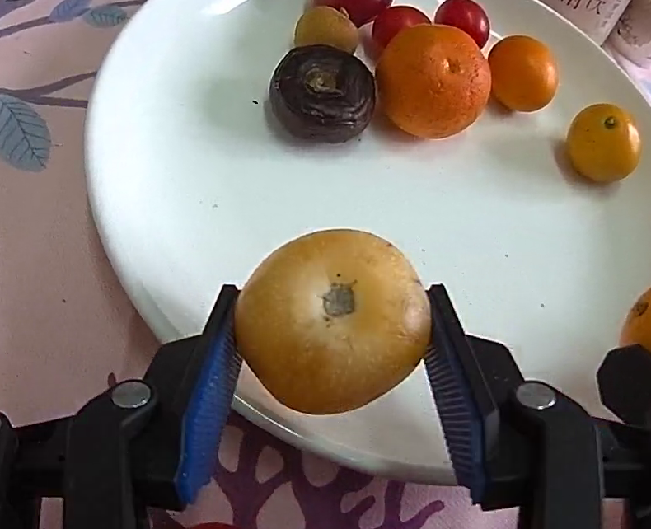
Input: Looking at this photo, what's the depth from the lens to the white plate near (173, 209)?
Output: I'd say 164 millimetres.
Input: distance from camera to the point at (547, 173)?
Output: The point at (547, 173) sits about 214 millimetres away.
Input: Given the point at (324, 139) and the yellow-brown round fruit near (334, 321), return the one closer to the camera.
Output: I'd say the yellow-brown round fruit near (334, 321).
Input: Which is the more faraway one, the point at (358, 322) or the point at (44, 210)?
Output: Looks like the point at (44, 210).
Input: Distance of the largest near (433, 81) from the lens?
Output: Close to 175 millimetres.
